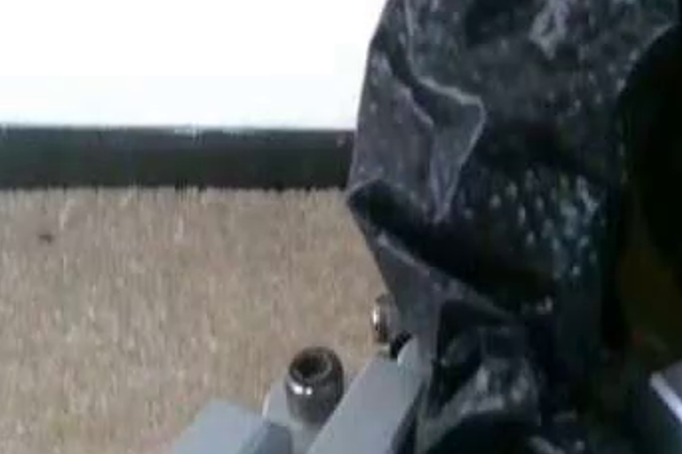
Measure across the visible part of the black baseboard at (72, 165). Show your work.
True span: about 3.9 cm
Endpoints: (72, 130), (72, 186)
Span in pixels = 186 - 130 = 56 px
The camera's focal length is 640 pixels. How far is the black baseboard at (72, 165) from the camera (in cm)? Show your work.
Depth = focal length * true span / span in pixels = 640 * 3.9 / 56 = 44.6 cm
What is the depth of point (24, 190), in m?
0.465
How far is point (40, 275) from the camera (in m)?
0.447
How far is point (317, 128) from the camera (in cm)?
48.8
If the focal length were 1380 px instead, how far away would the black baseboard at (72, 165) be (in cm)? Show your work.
Depth = focal length * true span / span in pixels = 1380 * 3.9 / 56 = 96.1 cm
